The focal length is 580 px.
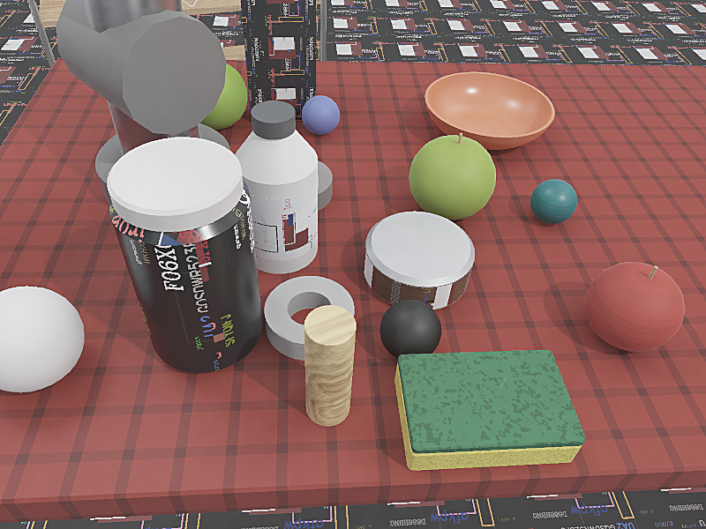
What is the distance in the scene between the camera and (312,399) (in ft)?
1.157

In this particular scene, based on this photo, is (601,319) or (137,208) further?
(601,319)

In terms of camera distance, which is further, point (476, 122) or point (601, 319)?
point (476, 122)

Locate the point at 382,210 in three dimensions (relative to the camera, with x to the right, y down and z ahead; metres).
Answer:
(0.027, -0.050, 0.526)

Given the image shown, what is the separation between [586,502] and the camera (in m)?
1.072

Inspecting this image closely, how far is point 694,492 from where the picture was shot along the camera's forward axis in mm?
1096

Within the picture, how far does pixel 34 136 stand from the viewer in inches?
23.01

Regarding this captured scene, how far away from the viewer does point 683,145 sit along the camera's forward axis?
0.628 m

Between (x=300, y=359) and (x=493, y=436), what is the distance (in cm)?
14.1

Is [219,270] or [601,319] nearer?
[219,270]

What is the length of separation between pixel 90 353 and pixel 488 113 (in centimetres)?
48.0

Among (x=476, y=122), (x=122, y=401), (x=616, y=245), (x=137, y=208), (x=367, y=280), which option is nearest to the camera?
(x=137, y=208)

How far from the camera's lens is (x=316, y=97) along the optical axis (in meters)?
0.588

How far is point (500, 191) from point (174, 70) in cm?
31.2

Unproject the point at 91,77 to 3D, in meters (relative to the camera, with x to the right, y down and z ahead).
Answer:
(-0.196, -0.140, 0.430)

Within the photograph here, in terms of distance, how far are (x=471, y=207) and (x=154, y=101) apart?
0.868ft

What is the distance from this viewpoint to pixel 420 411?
1.140 ft

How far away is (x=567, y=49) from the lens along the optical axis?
8.150 ft

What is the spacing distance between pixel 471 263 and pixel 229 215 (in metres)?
0.199

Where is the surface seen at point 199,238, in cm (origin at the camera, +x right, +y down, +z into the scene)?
(-8.2, -1.4, 30.7)

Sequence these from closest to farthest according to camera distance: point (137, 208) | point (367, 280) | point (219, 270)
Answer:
1. point (137, 208)
2. point (219, 270)
3. point (367, 280)

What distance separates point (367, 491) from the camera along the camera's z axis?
34.9 centimetres

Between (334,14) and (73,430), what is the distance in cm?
260.4
